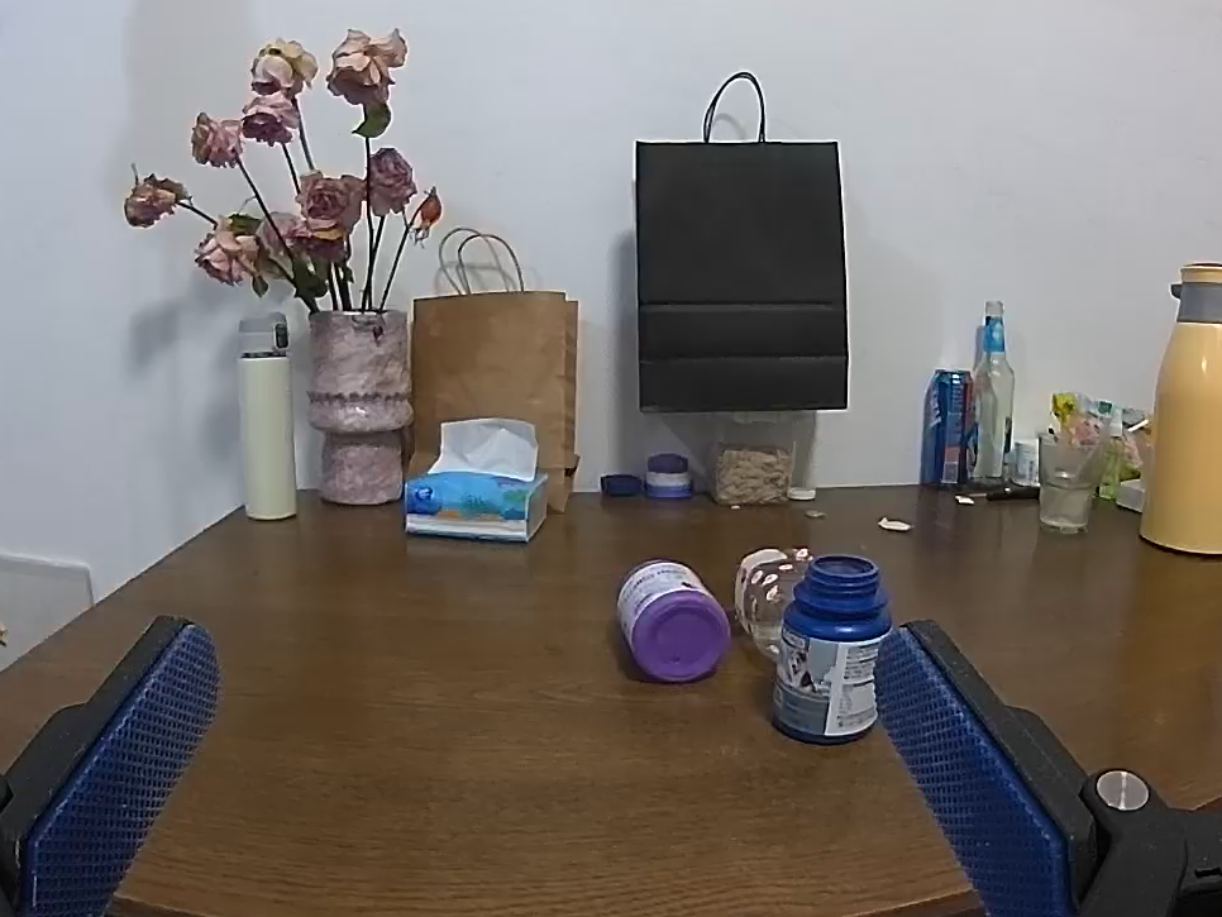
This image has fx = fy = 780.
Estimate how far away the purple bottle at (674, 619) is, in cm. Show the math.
Real size ≈ 6.1 cm
Opposite edges: (627, 640), (716, 601)
Size in pixels = sqrt((716 - 627)^2 + (640 - 601)^2) = 97 px
Distance = focal length * real size / size in pixels = 780 * 6.1 / 97 = 49.1 cm
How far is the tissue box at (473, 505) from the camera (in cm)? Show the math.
Real size ≈ 14.9 cm
Opposite edges: (403, 505), (545, 507)
Size in pixels = sqrt((545 - 403)^2 + (507 - 505)^2) = 142 px
Distance = focal length * real size / size in pixels = 780 * 14.9 / 142 = 81.8 cm
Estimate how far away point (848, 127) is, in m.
0.988
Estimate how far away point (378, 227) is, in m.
0.882
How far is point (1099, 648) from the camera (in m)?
0.452
